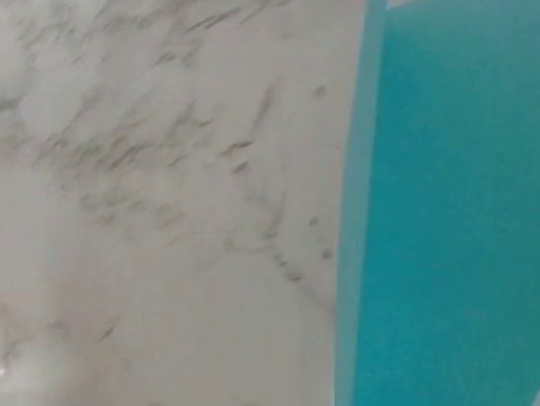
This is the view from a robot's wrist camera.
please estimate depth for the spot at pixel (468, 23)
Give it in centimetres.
16.0
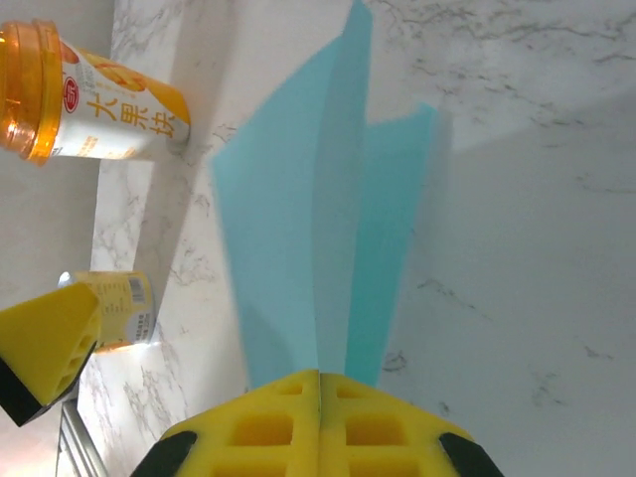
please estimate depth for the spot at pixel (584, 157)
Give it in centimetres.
11.9
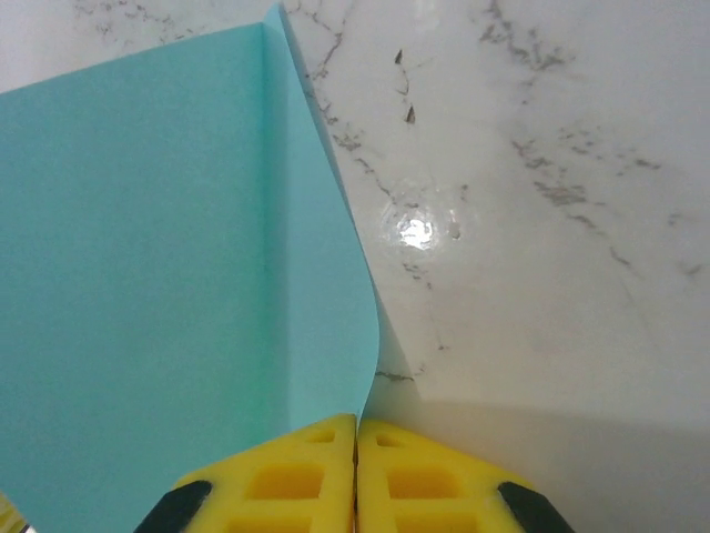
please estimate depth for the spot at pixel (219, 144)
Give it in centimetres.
9.4
